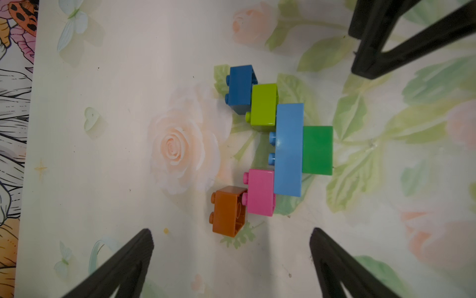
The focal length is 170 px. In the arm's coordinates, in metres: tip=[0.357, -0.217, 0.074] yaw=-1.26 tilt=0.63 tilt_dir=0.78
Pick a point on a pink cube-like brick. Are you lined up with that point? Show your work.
Pink cube-like brick: pixel (258, 200)
Where the gripper would land if it went straight down: (248, 216)
Offset right in the picture ≈ 0.008 m
Offset up in the picture ≈ 0.013 m
Picture right, in the arm's axes = (cos(yaw), sin(yaw)) = (cos(-1.26), sin(-1.26)) = (0.306, -0.952)
Picture up, in the arm's axes = (-sin(yaw), cos(yaw)) = (0.952, 0.306)
Move = offset right × picture right + offset up × picture up = 0.008 × (0.306, -0.952) + 0.013 × (0.952, 0.306) = (0.015, -0.004) m
Goal = tip + move = (0.357, -0.217) + (0.015, -0.004) = (0.372, -0.221) m
Length of the move = √(0.015² + (-0.004)²) = 0.016 m
Lined up (within 0.02 m)? 0.016 < 0.02, so yes
